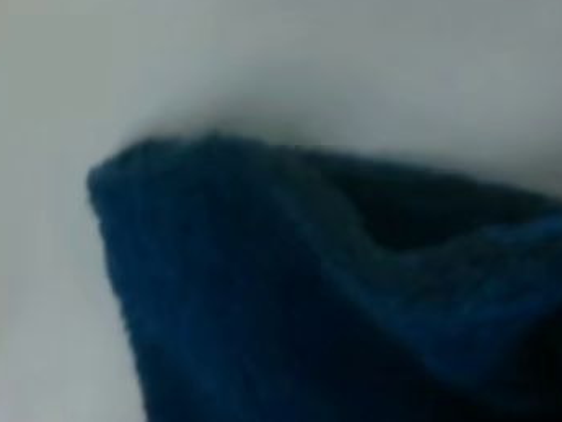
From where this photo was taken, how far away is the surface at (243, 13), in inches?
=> about 4.9 inches
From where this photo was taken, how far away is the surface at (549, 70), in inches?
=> about 4.9 inches
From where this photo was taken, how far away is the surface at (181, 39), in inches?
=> about 5.0 inches
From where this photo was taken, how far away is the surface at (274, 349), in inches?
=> about 4.3 inches
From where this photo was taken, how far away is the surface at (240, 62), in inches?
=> about 5.0 inches
